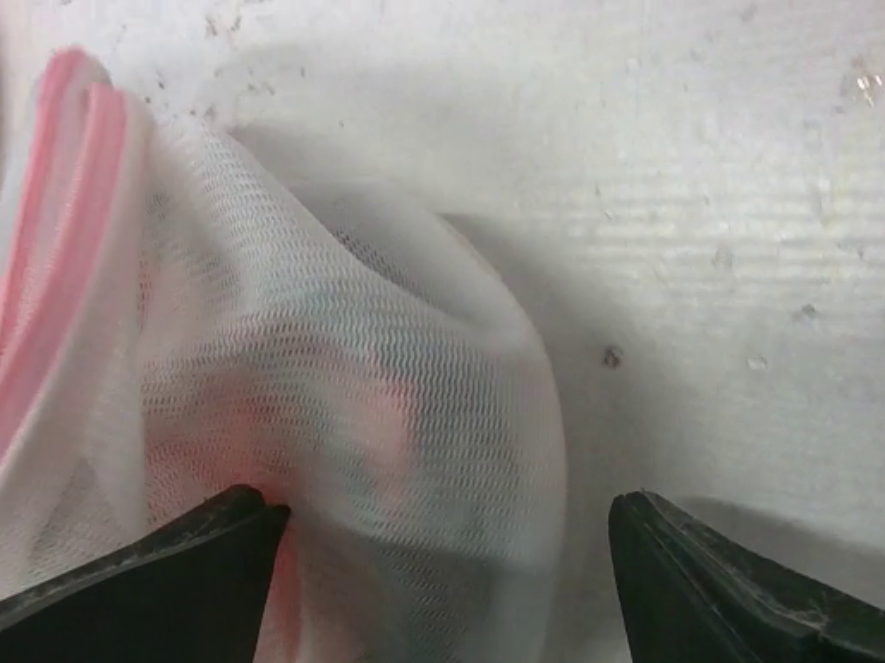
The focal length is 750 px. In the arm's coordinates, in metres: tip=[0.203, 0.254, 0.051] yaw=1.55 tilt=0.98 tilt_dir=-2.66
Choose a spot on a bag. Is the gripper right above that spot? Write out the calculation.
Bag: at (225, 334)
Going straight down, the gripper lands at: (440, 502)
Error right in the picture ≈ -0.028 m
Error up in the picture ≈ 0.033 m
Picture right, in the arm's axes = (cos(yaw), sin(yaw)) = (cos(1.55), sin(1.55)) = (0.021, 1.000)
Picture up, in the arm's axes = (-sin(yaw), cos(yaw)) = (-1.000, 0.021)
Move = error right × picture right + error up × picture up = -0.028 × (0.021, 1.000) + 0.033 × (-1.000, 0.021) = (-0.034, -0.027) m
Goal = tip + move = (0.203, 0.254) + (-0.034, -0.027) = (0.169, 0.227) m
Distance to move = √((-0.034)² + (-0.027)²) = 0.043 m
Lined up (within 0.02 m)? 0.043 ≥ 0.02, so no
